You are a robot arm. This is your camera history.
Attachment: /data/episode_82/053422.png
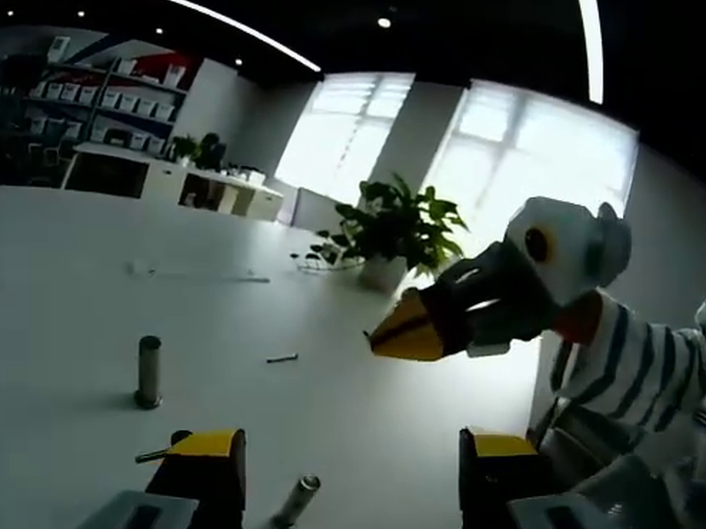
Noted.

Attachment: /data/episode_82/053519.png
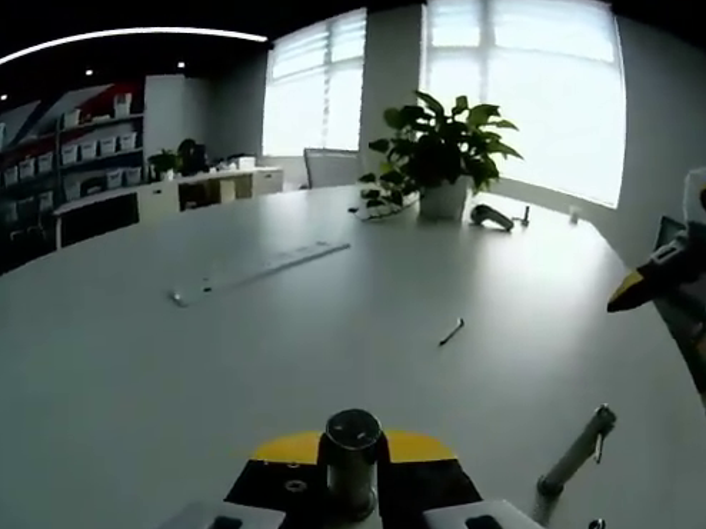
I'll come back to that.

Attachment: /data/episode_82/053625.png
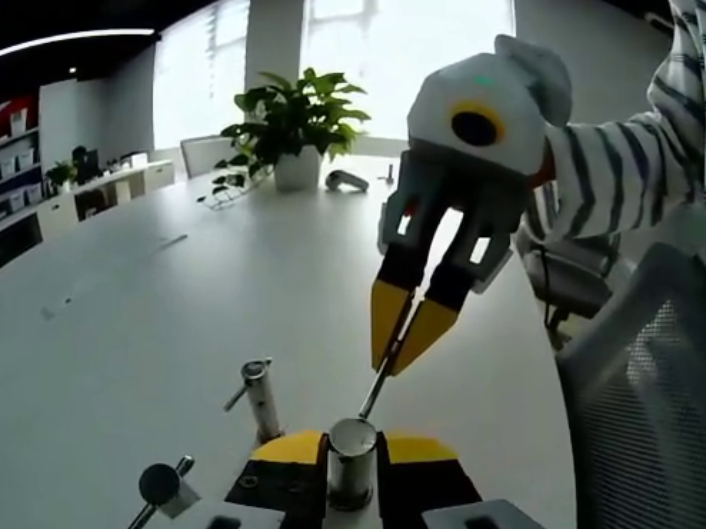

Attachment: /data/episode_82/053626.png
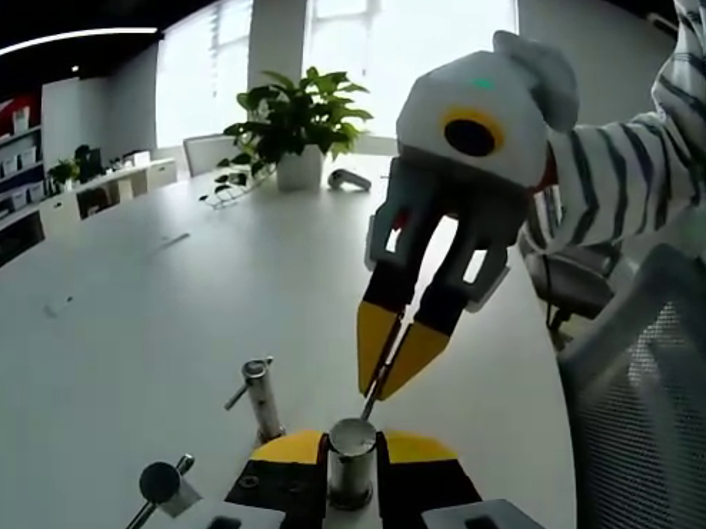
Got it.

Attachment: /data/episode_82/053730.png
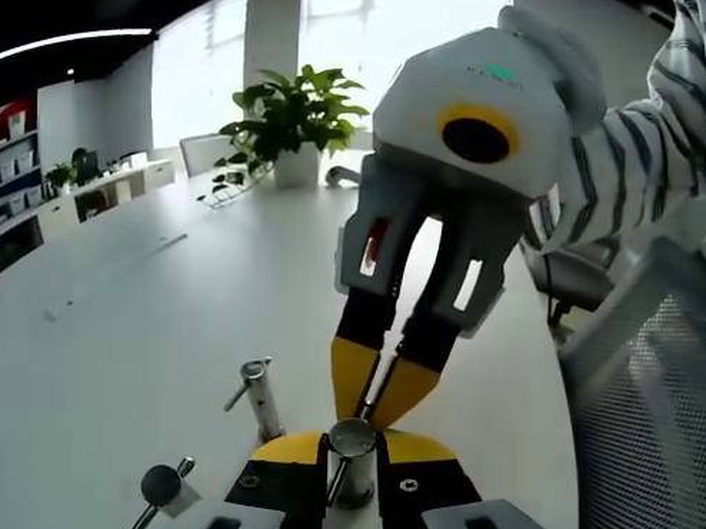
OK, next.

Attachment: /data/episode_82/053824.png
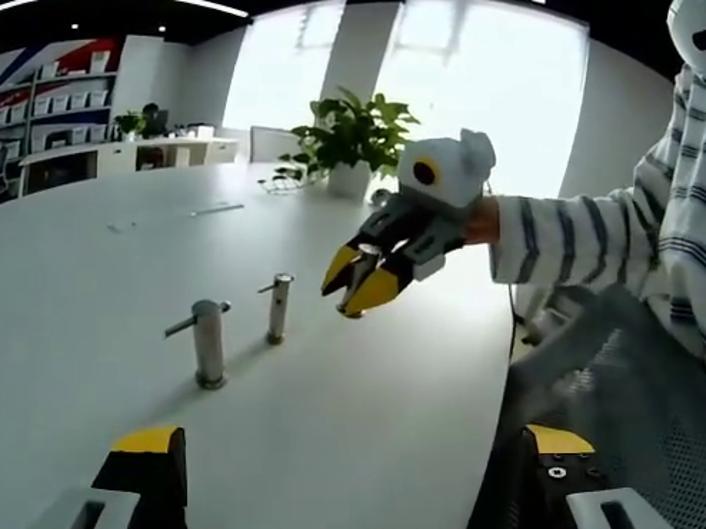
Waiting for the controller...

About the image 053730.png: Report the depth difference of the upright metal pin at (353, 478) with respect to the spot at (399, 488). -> Relative to the camera, the upright metal pin at (353, 478) is deeper than the spot at (399, 488) by 47 mm.
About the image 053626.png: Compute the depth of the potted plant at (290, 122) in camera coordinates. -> The distance between the lens and the potted plant at (290, 122) is 742 mm.
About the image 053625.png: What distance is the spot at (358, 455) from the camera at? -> The picture puts the spot at (358, 455) at a depth of 101 mm.
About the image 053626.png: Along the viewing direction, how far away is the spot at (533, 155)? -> In camera coordinates, the spot at (533, 155) has a depth of 111 mm.
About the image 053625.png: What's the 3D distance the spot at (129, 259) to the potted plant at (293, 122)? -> A string stretched from the spot at (129, 259) to the potted plant at (293, 122) would measure 550 mm.
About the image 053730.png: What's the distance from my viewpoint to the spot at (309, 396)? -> The spot at (309, 396) has a depth from the camera of 200 mm.
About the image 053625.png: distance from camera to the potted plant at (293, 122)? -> Relative to the camera, the potted plant at (293, 122) sits at a depth of 751 mm.
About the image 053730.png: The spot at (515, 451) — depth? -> The range from the camera to the spot at (515, 451) is 154 mm.
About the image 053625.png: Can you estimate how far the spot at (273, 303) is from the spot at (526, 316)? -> The direct distance between the spot at (526, 316) and the spot at (273, 303) works out to 286 mm.
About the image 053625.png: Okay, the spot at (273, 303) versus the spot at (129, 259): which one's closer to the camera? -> Comparing the spot at (273, 303) with the spot at (129, 259), the nearer to the camera is the spot at (273, 303).
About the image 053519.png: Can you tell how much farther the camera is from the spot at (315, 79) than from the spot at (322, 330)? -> The extra depth of the spot at (315, 79) over the spot at (322, 330) is 2921 mm.
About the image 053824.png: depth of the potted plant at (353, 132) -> In camera coordinates, the potted plant at (353, 132) has a depth of 875 mm.
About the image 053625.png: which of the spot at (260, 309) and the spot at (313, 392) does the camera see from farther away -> Of the spot at (260, 309) and the spot at (313, 392), the one sitting further away is the spot at (260, 309).
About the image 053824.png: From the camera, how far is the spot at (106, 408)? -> By my estimate, the spot at (106, 408) is 139 mm from the camera.
